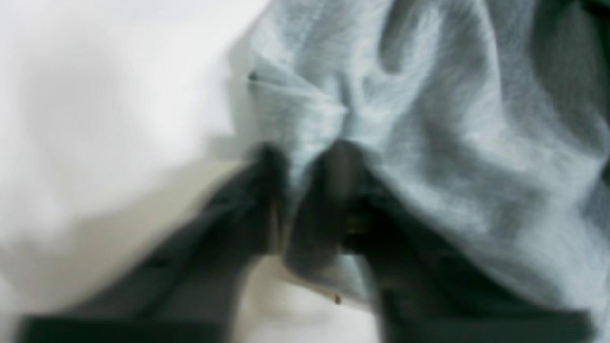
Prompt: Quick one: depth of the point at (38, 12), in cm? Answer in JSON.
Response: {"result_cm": 12.8}

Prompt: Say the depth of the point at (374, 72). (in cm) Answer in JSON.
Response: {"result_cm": 11.5}

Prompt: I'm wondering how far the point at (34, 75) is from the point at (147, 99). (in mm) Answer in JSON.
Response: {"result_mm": 60}

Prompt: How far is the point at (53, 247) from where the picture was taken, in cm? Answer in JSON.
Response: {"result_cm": 11.7}

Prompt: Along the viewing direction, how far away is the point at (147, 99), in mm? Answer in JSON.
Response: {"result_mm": 119}

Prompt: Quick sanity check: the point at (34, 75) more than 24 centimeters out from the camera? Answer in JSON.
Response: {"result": false}

